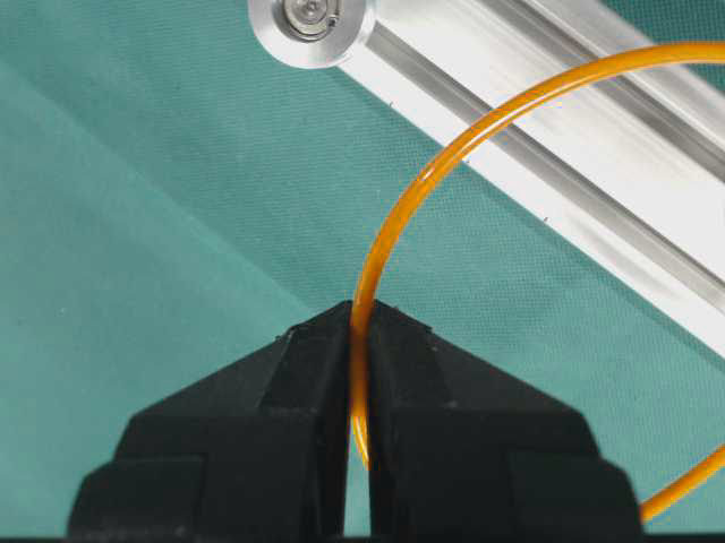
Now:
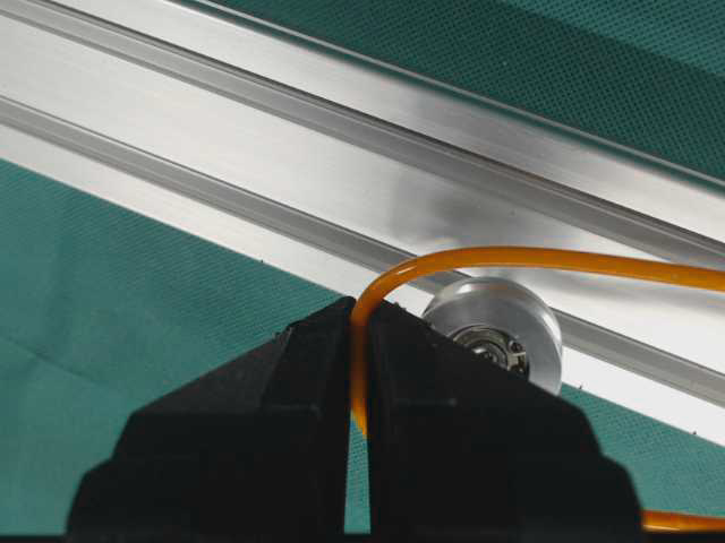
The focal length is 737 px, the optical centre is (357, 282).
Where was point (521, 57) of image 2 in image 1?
out of view
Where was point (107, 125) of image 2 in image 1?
out of view
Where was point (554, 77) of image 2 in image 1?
out of view
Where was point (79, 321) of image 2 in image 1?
out of view
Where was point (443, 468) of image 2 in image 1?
on the gripper
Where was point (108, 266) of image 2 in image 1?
out of view
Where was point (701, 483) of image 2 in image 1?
[474, 239]
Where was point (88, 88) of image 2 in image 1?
out of view
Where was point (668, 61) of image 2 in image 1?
out of view
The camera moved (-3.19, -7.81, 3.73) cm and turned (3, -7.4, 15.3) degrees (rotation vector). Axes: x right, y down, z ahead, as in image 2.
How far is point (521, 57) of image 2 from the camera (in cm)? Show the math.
Same point in image 1: out of view, so can't triangulate
Depth: about 18.3 cm
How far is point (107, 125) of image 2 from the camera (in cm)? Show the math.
Same point in image 1: out of view, so can't triangulate
Depth: about 19.0 cm
